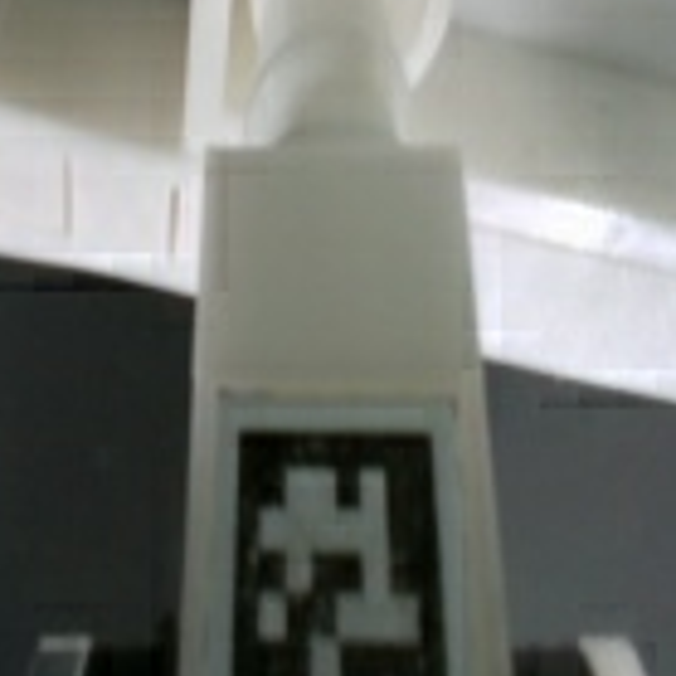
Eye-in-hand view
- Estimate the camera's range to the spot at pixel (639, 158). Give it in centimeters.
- 15.9 cm
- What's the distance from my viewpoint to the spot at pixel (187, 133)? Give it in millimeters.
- 138 mm
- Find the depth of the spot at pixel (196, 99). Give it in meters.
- 0.134 m
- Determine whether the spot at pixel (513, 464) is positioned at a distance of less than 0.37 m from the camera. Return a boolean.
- true
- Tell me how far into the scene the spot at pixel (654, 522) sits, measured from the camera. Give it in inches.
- 9.8 in
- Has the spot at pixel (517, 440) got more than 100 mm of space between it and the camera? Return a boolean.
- true
